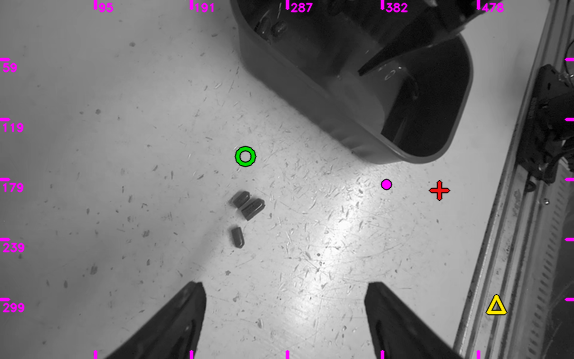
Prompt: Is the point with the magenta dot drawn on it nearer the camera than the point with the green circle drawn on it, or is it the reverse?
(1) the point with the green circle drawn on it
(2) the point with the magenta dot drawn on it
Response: 1

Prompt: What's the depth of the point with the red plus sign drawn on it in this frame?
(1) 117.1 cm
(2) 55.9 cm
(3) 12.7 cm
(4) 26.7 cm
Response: 4

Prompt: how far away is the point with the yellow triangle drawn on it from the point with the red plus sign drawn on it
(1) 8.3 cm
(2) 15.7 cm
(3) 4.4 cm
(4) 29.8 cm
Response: 2

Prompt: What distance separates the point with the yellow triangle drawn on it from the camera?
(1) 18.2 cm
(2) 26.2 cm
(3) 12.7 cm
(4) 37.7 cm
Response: 2

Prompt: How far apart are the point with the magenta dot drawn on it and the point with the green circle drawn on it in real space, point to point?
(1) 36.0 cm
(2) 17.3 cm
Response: 2

